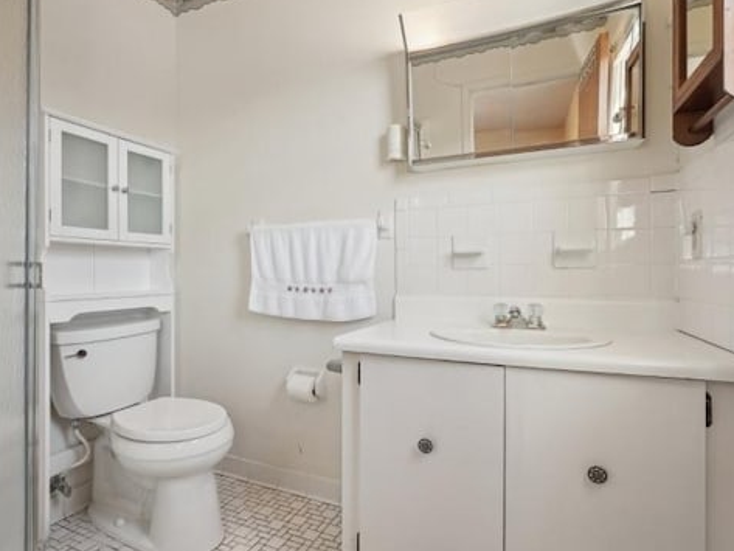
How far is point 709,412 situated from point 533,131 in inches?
37.6

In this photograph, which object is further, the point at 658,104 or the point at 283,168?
the point at 283,168

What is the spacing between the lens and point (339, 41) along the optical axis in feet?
5.80

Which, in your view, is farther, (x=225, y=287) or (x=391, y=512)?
(x=225, y=287)

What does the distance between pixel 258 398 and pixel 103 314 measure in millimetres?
758

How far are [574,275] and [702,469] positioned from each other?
67 centimetres

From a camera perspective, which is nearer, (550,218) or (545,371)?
(545,371)

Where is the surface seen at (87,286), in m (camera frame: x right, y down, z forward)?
(-1.18, 0.05, 1.72)

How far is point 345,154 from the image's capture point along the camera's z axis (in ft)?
5.73

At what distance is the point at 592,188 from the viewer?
1409mm

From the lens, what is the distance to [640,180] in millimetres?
1362

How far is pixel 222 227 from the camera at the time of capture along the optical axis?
1.99 m

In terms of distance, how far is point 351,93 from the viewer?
1738 millimetres

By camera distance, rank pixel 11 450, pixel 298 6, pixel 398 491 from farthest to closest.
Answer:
pixel 298 6, pixel 398 491, pixel 11 450

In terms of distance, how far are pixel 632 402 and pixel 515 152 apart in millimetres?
885

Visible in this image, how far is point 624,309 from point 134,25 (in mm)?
2336

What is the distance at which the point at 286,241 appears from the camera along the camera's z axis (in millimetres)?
1810

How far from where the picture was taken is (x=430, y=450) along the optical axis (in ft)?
3.49

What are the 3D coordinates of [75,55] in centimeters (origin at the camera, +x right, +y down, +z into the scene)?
(-118, -89, 167)

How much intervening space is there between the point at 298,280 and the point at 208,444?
73 centimetres

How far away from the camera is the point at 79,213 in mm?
1568

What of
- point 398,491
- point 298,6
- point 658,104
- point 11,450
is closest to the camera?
point 11,450

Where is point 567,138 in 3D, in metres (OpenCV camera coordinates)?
(0.64, -0.44, 1.41)
